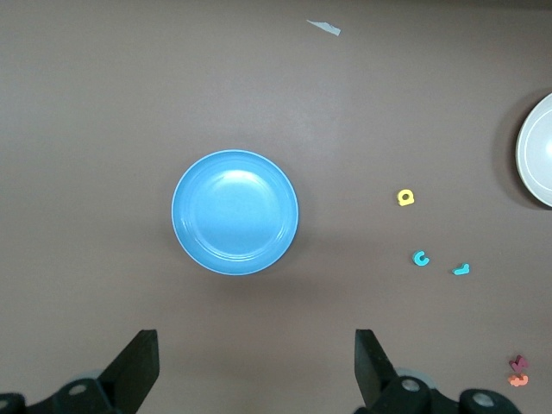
What's the offset between my fingertips and the blue plate near (235, 202), per axis of my own frame? Measure in mm. A rough figure will do. Leave out the unit. Positive means right and down and forward.
(-60, -43, 378)

